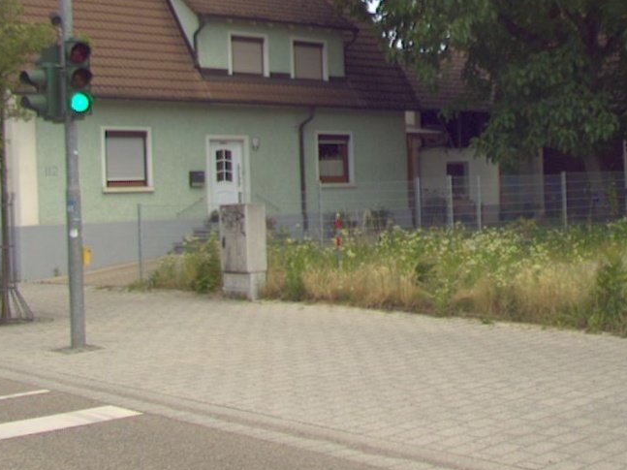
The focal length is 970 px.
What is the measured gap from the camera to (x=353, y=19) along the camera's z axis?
97.3 feet

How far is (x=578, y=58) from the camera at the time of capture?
22.3 meters

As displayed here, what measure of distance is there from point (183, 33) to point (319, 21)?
3763mm

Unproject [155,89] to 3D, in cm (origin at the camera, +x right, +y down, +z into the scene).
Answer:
(-380, -345, 2369)

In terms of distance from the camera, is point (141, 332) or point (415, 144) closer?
point (141, 332)

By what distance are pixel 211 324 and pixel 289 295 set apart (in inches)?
114

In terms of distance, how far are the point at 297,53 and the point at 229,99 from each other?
308 cm

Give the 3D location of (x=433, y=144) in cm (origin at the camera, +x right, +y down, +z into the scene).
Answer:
(432, -315, 3431)

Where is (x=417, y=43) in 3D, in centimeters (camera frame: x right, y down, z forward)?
(224, -401, 2056)

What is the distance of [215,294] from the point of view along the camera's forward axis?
55.1ft

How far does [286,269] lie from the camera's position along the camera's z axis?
15.9 meters

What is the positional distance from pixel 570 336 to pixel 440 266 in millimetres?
4130

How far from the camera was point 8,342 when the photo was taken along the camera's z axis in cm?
1202

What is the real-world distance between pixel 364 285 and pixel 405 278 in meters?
1.15

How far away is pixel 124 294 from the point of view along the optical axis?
17883 mm

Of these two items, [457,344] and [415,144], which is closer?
[457,344]

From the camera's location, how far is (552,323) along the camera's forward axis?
37.0 ft

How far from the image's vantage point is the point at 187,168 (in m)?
24.7

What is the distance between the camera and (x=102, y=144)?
2342cm

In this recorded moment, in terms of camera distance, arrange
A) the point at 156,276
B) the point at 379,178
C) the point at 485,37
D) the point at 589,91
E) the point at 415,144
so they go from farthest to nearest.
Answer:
the point at 415,144, the point at 379,178, the point at 485,37, the point at 589,91, the point at 156,276

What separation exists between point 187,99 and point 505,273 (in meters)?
11.7

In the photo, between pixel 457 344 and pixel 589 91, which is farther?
pixel 589 91

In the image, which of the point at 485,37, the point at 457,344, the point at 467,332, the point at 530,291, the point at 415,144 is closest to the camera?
the point at 457,344
